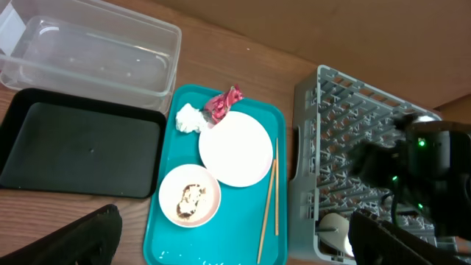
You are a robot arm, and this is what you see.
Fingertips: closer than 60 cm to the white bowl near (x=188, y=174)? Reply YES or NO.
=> YES
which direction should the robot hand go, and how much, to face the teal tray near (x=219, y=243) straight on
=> left by 3.4 cm, down by 34.9 cm
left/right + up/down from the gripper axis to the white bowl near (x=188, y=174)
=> left by 9.8 cm, down by 21.9 cm
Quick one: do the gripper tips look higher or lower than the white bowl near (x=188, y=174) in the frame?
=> lower
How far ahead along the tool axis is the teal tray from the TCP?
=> 27.2 cm
